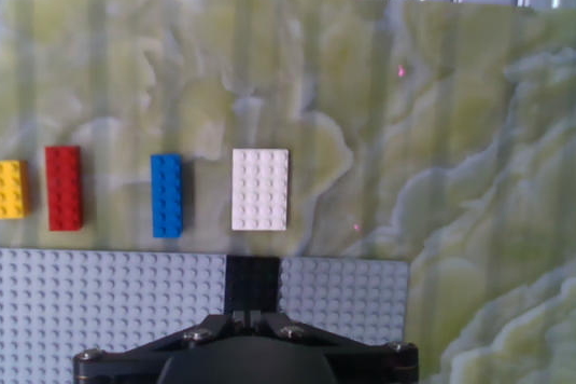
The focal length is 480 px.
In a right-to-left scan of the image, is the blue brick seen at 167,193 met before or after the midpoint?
After
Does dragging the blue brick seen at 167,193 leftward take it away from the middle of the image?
Yes
